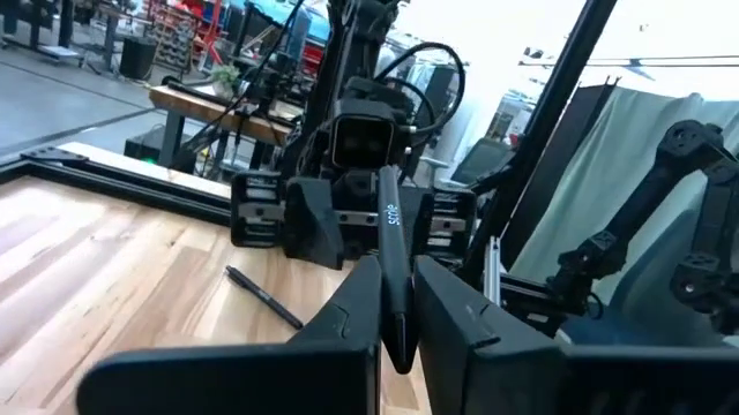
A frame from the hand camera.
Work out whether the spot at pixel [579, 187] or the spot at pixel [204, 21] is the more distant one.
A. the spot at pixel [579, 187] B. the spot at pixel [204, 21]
B

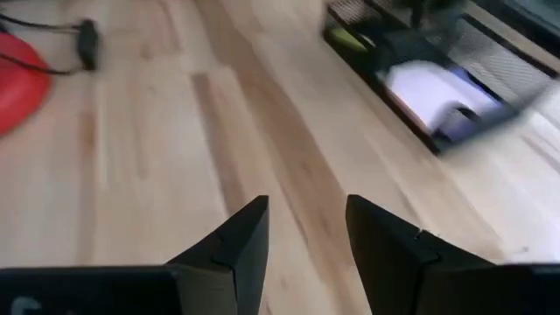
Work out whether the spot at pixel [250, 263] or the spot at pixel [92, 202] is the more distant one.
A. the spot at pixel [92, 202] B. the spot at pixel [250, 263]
A

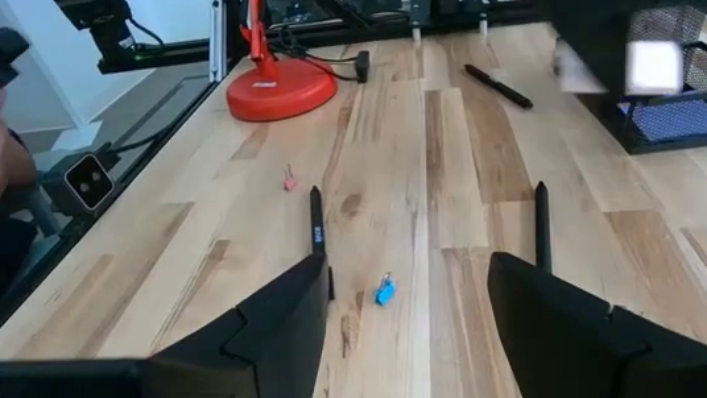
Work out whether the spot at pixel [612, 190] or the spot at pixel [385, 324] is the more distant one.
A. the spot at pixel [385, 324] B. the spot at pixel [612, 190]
B

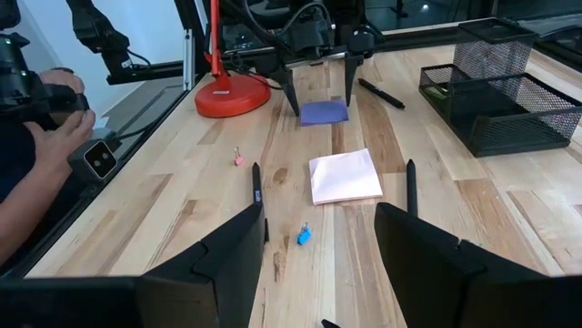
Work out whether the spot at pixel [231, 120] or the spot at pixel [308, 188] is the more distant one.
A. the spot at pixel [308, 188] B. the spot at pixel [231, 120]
B

